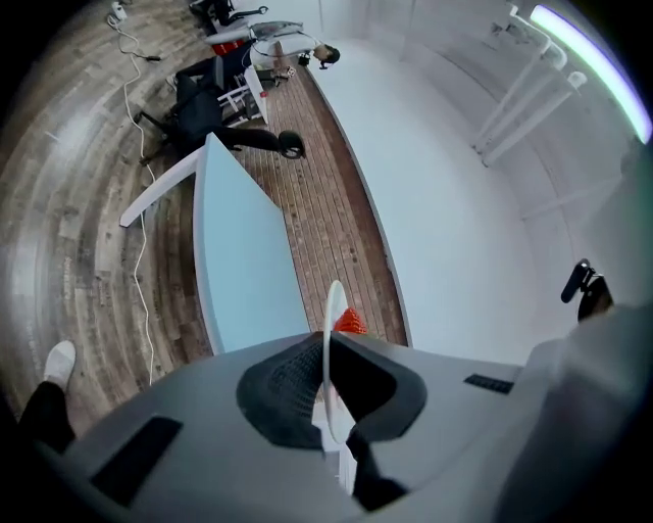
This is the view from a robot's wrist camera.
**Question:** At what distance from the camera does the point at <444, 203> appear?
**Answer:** About 38.3 inches

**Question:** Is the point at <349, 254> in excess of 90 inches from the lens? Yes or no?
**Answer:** No

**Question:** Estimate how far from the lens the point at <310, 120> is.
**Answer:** About 50.4 inches

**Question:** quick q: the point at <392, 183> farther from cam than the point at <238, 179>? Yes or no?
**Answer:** Yes

